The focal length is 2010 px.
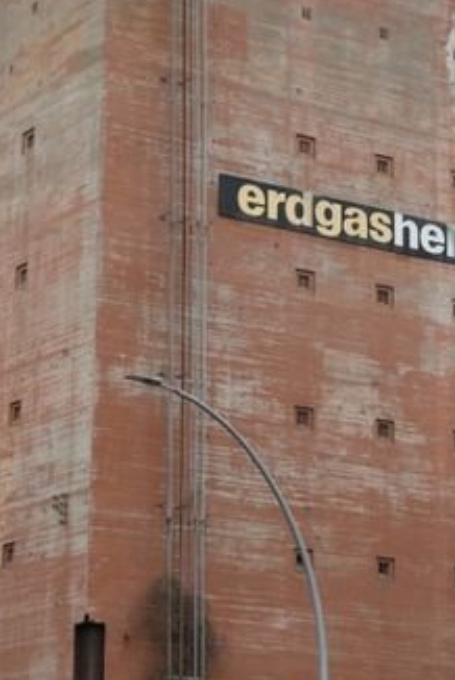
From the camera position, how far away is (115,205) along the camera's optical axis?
46.5m

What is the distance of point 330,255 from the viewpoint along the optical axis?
49023 mm

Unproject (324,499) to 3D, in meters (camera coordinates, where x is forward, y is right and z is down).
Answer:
(47.10, 2.28, 3.75)

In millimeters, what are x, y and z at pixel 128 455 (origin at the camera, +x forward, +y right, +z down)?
(44998, -2219, 2591)

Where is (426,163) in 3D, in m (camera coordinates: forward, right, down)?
(51.35, 5.07, -4.48)

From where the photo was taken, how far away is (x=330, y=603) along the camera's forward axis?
4640cm

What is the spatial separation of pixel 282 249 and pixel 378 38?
683 cm

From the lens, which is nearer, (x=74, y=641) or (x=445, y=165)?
(x=74, y=641)

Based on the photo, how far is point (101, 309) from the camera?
45.6m

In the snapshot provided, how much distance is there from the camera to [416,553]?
48245 millimetres

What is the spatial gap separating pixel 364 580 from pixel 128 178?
35.8 ft

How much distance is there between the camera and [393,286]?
49.8 m

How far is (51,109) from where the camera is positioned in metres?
48.9

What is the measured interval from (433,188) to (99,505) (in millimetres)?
13034

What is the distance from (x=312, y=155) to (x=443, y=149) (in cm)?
411

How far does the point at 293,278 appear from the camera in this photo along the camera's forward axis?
48.4 meters

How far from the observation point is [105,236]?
46109 millimetres

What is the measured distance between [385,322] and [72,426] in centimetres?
877

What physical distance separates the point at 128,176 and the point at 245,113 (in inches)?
146
